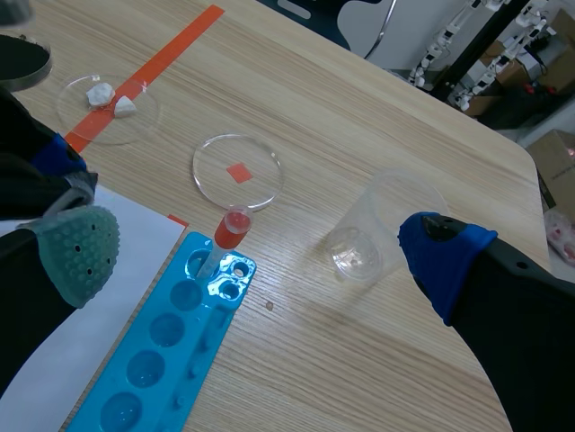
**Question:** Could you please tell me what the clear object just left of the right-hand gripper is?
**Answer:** It is a transparent, empty cup-like container.

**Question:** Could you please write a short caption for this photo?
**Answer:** A robot's grippers reach over a wooden table set with simple laboratory items.

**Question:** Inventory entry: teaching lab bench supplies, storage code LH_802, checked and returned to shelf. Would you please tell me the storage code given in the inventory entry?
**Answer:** LH_802

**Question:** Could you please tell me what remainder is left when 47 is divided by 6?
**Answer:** The remainder is 5, because 6 times 7 is 42.

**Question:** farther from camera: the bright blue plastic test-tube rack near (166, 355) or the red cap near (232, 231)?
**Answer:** bright blue plastic test-tube rack

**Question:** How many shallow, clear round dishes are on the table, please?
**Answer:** Two dishes.

